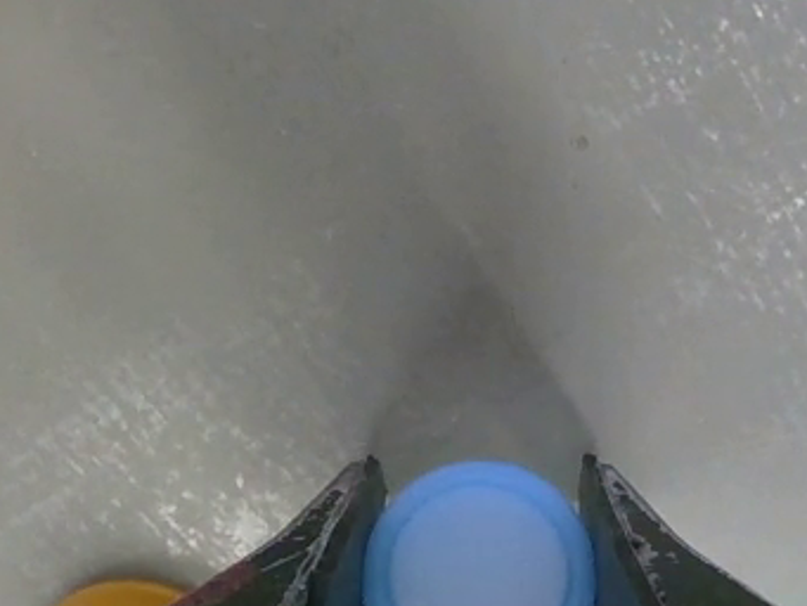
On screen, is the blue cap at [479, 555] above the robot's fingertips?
no
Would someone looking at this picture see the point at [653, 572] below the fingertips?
yes
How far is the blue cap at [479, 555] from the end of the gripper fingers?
approximately 2.8 cm
